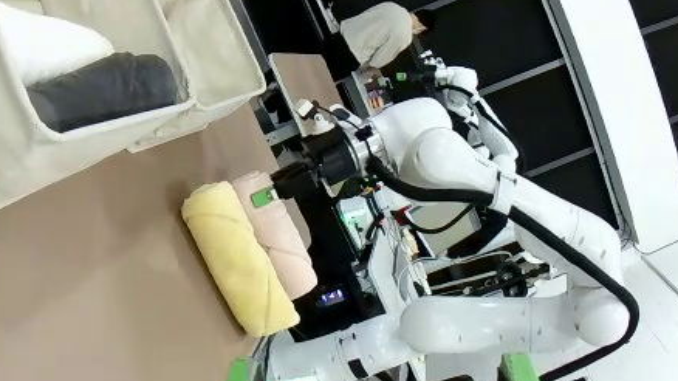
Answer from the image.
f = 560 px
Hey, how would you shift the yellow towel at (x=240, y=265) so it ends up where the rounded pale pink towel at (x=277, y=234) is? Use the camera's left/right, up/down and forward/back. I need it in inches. right 0.8 inches, up 1.5 inches, forward 6.4 inches
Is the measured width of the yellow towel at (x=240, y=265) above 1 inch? yes
